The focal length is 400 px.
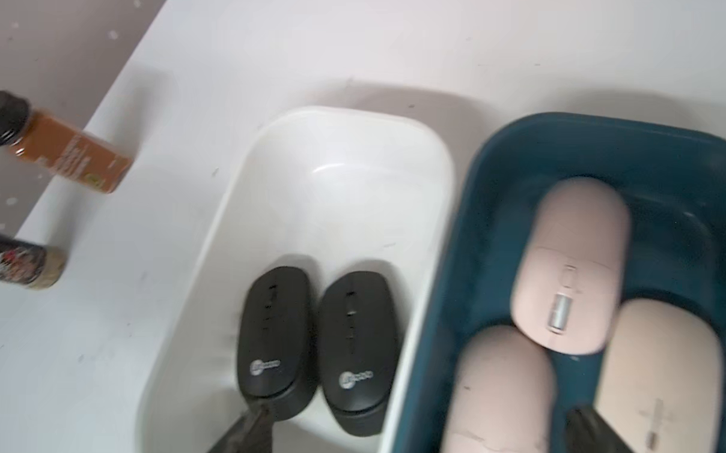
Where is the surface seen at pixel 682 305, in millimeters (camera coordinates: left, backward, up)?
(-195, -225, -45)

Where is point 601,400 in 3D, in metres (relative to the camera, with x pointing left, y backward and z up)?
(-0.134, -0.215, -0.090)

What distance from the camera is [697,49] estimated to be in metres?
0.264

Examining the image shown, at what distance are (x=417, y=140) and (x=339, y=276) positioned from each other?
0.385 ft

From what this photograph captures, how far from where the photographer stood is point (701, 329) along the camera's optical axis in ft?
0.683

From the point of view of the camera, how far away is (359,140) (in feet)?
1.060

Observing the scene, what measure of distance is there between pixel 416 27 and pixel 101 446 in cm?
42.0

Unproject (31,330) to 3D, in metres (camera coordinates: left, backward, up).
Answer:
(0.302, -0.430, -0.087)

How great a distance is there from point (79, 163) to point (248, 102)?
15.8 centimetres

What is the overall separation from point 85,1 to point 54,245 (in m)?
0.273

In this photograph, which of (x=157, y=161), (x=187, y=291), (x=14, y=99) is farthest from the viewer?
(x=157, y=161)

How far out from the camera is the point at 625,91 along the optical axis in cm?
27.7

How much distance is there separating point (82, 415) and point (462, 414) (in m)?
0.322

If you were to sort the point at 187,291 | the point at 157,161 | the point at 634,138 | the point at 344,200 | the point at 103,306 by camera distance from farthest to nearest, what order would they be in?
the point at 157,161 > the point at 103,306 > the point at 344,200 > the point at 187,291 > the point at 634,138

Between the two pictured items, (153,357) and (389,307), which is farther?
(153,357)

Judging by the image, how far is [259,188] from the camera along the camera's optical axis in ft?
1.062

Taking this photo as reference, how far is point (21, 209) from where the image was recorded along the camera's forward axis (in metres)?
0.537

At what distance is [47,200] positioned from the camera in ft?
1.575

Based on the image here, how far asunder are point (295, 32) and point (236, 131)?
4.55 inches

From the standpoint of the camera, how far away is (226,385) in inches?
13.19

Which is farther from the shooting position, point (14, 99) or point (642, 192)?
point (14, 99)

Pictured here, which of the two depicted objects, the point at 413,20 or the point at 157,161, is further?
the point at 157,161

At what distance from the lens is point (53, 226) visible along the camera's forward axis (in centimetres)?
46.3
